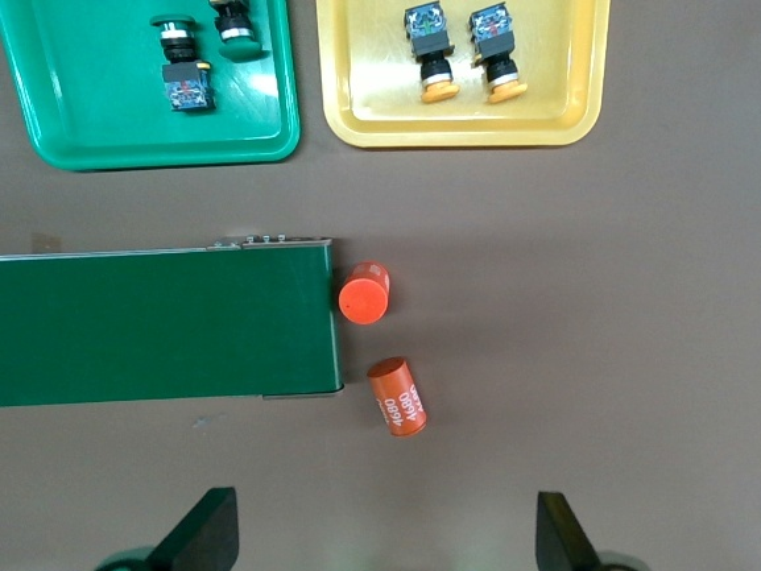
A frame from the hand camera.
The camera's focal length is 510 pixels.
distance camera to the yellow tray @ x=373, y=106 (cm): 50.6
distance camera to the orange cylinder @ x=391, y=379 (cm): 55.7
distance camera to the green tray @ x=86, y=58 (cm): 48.1
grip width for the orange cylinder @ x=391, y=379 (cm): 4.4
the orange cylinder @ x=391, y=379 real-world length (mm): 89
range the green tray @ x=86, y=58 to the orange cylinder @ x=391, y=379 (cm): 43.0
